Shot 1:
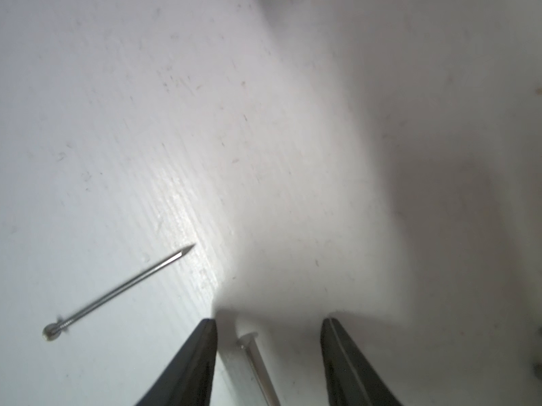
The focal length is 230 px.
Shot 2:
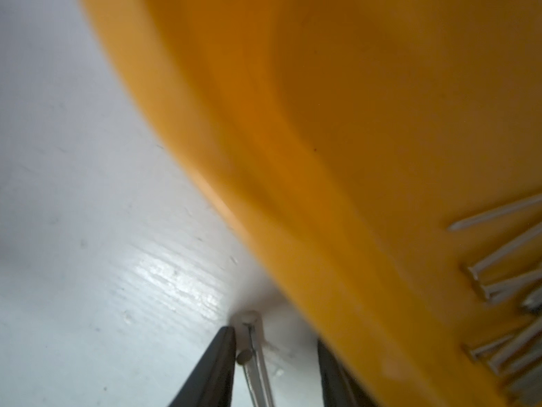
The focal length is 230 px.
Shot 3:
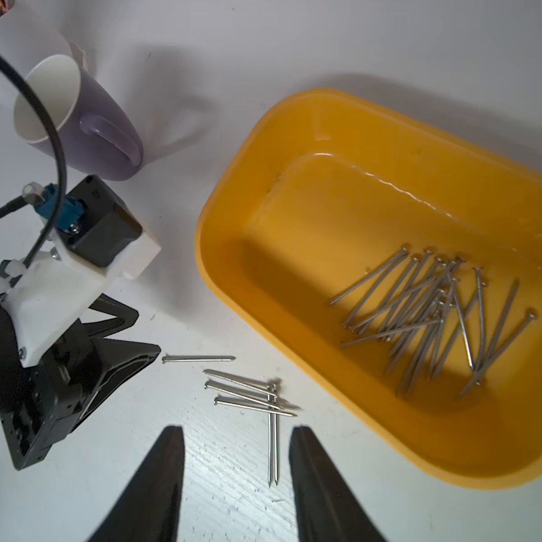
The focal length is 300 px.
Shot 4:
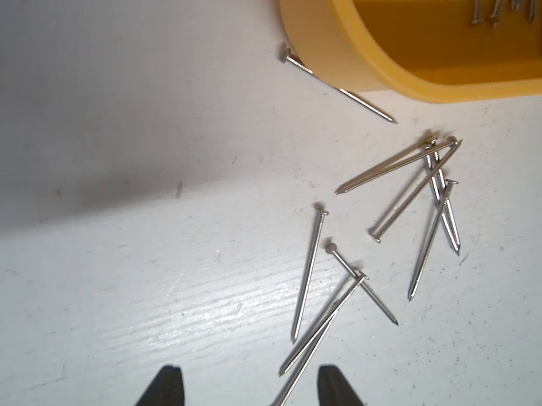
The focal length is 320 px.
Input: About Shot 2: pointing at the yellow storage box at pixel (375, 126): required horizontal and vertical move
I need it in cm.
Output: 3.1 cm right, 7.6 cm up
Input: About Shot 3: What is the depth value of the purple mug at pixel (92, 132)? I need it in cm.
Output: 26.6 cm
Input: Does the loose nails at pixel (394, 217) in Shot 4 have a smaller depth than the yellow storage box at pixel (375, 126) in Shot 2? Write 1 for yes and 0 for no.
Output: 0
